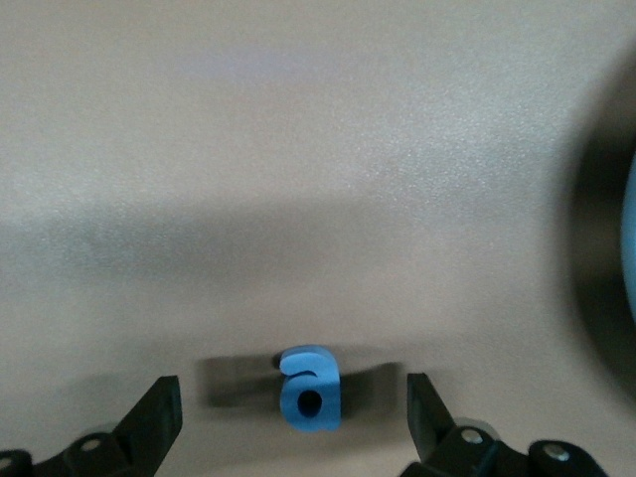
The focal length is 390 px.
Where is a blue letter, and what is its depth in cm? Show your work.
Pixel: (310, 397)
Opposite edges: (310, 346), (310, 431)
Span in pixels = 431 - 346 = 85 px
Real span ≈ 3.4 cm
Depth = focal length · real span / span in pixels = 390 · 3.4 / 85 = 15.6 cm
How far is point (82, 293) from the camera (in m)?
0.153
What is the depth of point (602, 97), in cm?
14.5
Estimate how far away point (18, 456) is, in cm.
9.8
